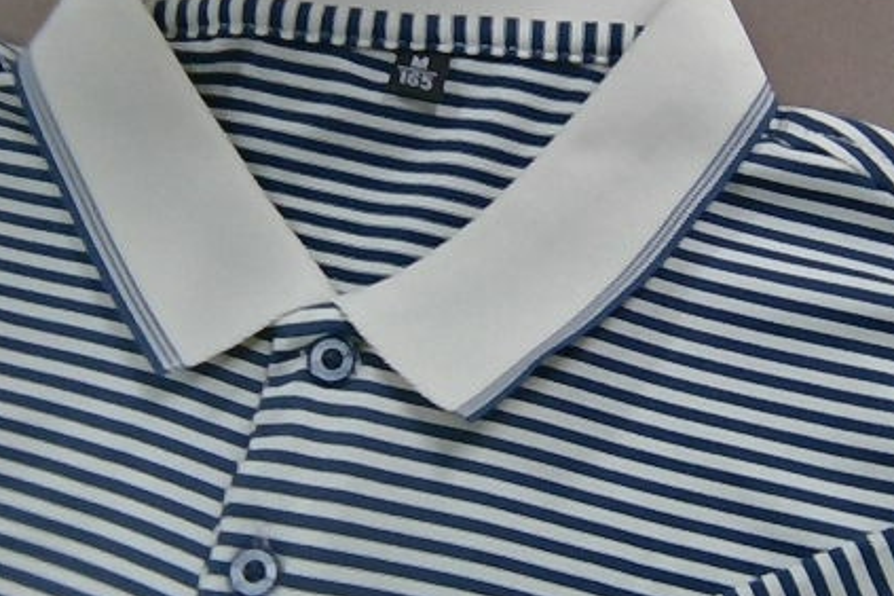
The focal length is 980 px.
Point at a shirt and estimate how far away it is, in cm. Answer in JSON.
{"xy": [423, 402], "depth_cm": 22.7}
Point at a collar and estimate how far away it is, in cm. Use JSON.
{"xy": [203, 265], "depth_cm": 23.5}
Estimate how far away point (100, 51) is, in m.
0.24
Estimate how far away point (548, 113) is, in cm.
24.8
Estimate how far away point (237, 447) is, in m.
0.23
